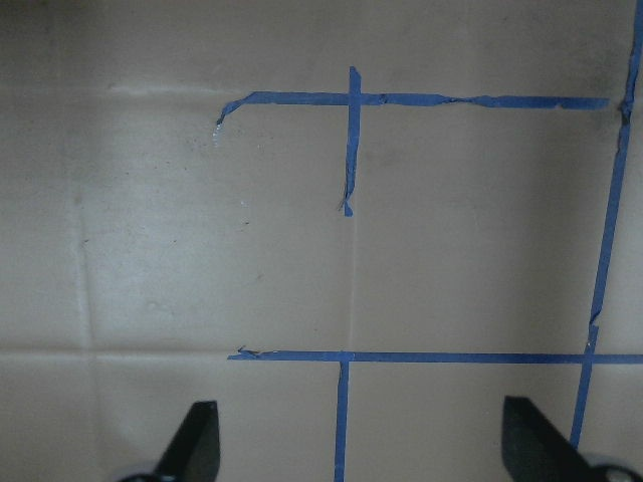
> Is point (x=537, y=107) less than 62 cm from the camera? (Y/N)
Y
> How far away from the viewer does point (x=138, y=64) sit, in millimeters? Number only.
391
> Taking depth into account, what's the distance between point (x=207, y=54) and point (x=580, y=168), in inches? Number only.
13.3
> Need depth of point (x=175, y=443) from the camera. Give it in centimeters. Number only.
12.0
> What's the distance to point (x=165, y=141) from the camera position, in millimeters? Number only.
406
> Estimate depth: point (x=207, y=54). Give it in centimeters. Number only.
39.0
